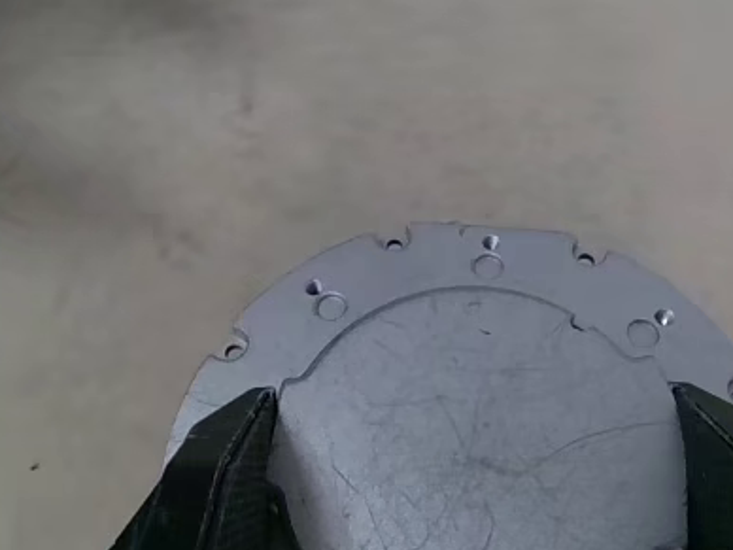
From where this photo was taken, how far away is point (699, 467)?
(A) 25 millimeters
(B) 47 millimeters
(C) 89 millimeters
(C) 89 millimeters
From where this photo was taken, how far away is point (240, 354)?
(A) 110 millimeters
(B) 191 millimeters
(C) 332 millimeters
(A) 110 millimeters
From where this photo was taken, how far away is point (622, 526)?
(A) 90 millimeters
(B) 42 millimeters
(A) 90 millimeters
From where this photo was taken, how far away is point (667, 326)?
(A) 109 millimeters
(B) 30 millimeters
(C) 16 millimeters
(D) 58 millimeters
(A) 109 millimeters
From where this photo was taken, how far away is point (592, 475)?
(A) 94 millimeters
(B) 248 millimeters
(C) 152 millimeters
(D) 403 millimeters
(A) 94 millimeters
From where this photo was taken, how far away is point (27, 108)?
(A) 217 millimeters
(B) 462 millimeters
(A) 217 millimeters
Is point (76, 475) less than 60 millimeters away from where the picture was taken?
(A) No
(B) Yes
(A) No
